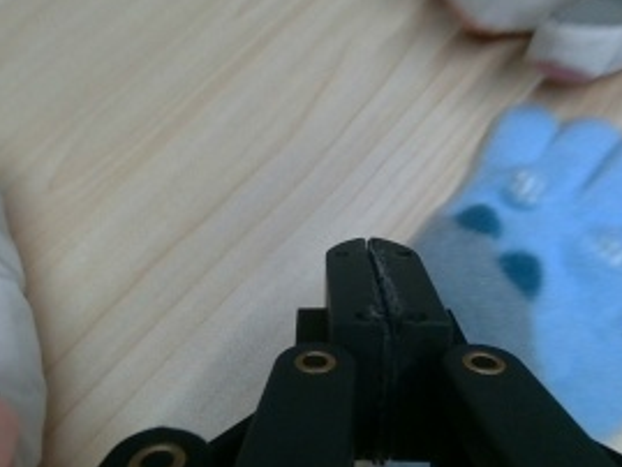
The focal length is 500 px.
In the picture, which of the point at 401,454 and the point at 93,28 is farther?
the point at 93,28

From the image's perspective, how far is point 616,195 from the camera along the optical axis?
144mm

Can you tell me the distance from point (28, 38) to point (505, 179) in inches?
7.63

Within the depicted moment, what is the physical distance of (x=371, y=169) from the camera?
0.16 m

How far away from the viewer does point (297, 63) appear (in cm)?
18.9

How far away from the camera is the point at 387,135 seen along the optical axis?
0.557 ft

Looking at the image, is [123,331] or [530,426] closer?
[530,426]

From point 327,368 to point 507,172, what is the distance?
4.12 inches

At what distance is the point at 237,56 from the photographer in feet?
0.64

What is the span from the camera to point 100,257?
0.16 meters

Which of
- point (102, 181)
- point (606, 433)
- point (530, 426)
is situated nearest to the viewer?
point (530, 426)

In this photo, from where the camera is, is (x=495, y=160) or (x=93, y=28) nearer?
(x=495, y=160)

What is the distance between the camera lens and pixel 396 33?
193 millimetres

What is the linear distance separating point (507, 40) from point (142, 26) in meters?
0.14

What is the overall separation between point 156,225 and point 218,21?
9.3 cm

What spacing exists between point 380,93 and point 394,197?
0.143 feet

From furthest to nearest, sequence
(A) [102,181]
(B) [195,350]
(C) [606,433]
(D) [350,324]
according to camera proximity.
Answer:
1. (A) [102,181]
2. (B) [195,350]
3. (C) [606,433]
4. (D) [350,324]

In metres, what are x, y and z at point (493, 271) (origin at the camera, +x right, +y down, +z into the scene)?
(0.047, 0.010, 0.127)

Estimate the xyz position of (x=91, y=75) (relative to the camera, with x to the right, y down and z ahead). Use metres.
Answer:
(-0.084, -0.061, 0.195)

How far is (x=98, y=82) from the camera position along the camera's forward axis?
0.19 m

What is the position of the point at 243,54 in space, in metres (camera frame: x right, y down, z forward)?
(-0.025, -0.068, 0.194)

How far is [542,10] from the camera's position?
0.16 metres

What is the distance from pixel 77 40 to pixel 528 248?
18.7 centimetres
